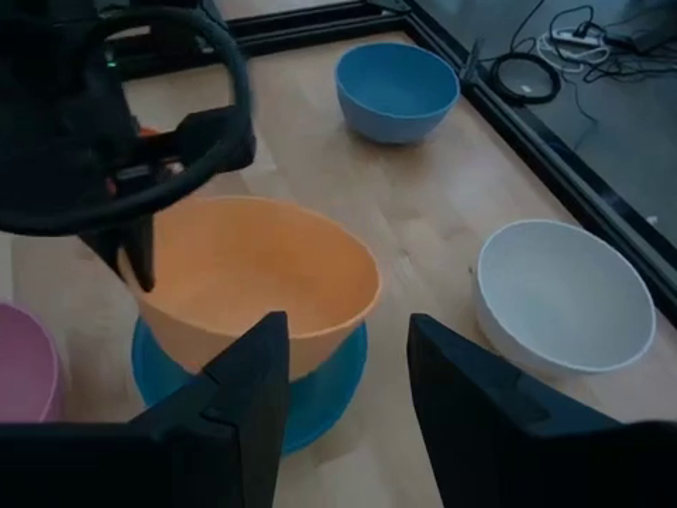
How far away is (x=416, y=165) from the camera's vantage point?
58.2 cm

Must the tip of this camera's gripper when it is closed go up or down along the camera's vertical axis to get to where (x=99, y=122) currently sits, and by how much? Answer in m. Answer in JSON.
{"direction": "up", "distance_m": 0.082}

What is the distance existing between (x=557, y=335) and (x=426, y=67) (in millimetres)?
361

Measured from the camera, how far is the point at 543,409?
0.064 metres

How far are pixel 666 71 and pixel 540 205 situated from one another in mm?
2129

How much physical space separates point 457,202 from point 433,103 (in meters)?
0.134

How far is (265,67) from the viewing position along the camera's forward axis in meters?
0.666

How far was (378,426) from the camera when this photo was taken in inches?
15.54

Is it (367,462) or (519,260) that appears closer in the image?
(367,462)

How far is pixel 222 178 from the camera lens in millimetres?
533

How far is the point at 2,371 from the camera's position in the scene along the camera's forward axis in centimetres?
36.0

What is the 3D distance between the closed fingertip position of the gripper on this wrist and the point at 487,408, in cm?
4.8

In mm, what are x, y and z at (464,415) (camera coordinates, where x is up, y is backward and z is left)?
(-25, -74, -20)

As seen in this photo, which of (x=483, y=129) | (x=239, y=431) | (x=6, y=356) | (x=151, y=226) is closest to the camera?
(x=239, y=431)

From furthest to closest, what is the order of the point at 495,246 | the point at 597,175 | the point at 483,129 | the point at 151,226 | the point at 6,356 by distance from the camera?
the point at 597,175, the point at 483,129, the point at 495,246, the point at 6,356, the point at 151,226

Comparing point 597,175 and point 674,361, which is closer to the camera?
point 674,361

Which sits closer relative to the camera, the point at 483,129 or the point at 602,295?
the point at 602,295

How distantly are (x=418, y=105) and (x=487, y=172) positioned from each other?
0.124m

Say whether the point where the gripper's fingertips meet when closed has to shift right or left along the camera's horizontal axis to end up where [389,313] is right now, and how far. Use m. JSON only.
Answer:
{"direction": "right", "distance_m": 0.048}

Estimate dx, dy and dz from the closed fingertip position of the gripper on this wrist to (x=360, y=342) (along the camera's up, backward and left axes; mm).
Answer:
(-49, -247, -15)

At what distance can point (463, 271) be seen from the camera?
0.498 metres

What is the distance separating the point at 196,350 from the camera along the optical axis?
0.850ft

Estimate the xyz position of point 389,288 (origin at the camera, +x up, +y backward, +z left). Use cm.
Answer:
(-3.5, -47.5, -5.1)

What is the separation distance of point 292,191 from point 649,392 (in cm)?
40.6

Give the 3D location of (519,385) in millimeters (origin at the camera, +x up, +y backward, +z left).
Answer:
(-20, -71, -27)

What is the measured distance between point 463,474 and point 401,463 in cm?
33.6

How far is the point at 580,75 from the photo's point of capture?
206.8cm
